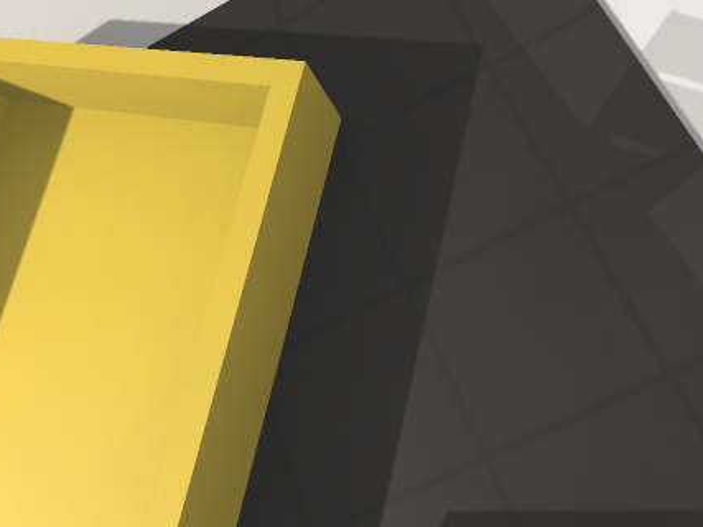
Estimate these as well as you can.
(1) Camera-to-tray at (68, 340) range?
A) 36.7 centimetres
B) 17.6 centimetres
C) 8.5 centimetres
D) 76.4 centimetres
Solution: B
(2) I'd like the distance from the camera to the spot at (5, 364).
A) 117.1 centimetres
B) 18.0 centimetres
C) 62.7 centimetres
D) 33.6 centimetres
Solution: B
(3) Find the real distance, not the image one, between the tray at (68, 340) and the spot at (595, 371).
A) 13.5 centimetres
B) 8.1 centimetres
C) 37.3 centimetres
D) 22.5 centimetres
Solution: A
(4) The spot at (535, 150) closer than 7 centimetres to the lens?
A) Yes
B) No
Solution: B
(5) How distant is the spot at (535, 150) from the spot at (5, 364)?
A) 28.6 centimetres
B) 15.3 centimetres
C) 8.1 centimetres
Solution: B
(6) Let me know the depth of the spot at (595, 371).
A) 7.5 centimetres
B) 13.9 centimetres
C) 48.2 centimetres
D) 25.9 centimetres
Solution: B
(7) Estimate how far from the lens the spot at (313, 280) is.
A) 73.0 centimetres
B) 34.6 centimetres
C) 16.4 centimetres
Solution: C
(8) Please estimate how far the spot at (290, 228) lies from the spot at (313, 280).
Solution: 1.7 centimetres.
